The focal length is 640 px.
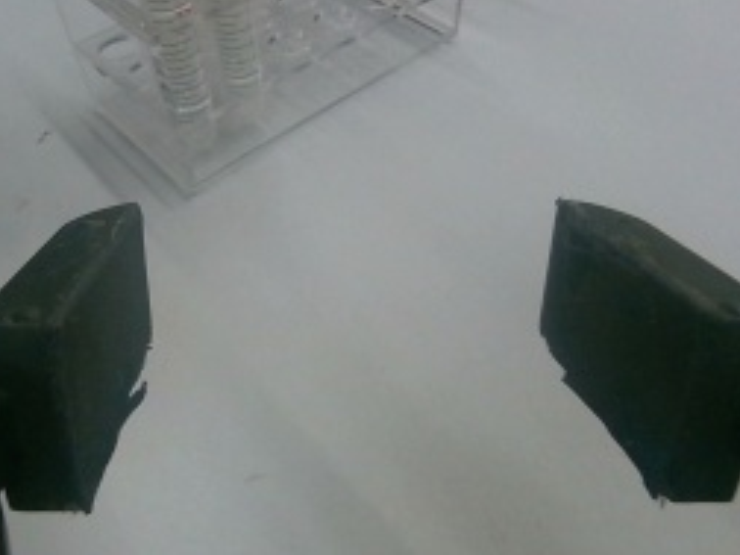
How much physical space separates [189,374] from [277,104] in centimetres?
13.1

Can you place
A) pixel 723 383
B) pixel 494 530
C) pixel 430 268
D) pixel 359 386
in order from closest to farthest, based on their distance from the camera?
1. pixel 723 383
2. pixel 494 530
3. pixel 359 386
4. pixel 430 268

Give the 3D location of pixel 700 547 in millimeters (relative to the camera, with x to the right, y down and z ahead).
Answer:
(81, 67, 170)

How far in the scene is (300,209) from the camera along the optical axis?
9.38 inches

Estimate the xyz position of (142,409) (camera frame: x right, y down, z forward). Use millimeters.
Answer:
(-69, 40, 189)

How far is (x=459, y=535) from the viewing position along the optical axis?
0.171 metres

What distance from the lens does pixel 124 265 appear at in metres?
0.088

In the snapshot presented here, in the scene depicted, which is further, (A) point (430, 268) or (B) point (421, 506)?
(A) point (430, 268)

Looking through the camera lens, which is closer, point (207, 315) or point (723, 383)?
point (723, 383)

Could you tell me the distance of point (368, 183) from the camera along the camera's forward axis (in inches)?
9.72

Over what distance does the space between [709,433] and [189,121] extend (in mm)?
191

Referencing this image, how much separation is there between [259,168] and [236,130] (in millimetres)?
24

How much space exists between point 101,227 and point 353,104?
20.3 cm

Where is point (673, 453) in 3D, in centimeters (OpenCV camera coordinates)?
(3.6, 2.1, 8.1)

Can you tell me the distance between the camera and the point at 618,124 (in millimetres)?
268

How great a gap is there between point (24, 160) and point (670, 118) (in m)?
0.268

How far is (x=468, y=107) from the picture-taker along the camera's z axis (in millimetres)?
275

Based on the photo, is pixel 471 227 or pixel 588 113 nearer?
pixel 471 227

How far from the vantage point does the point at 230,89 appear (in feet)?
0.756

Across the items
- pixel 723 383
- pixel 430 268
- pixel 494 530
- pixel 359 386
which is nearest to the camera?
pixel 723 383

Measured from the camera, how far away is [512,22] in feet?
1.031

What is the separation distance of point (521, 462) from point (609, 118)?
0.156m

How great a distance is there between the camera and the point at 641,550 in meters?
0.170
